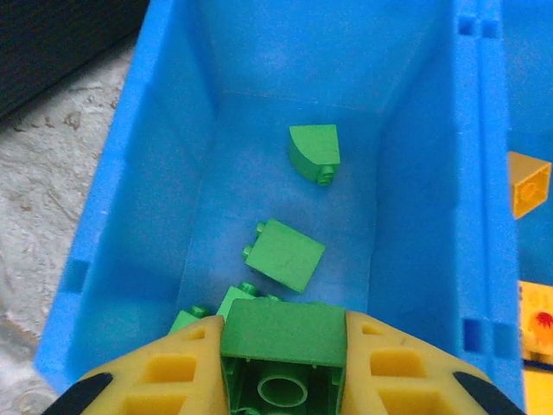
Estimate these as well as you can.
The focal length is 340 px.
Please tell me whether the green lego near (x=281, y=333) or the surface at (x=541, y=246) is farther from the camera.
The surface at (x=541, y=246)
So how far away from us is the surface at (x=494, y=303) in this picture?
0.118 metres
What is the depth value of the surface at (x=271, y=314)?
0.083 metres
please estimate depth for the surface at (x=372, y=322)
0.084 metres
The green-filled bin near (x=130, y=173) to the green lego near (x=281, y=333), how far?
0.096 metres
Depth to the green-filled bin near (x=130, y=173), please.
0.138 metres
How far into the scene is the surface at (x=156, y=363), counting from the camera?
0.070 metres
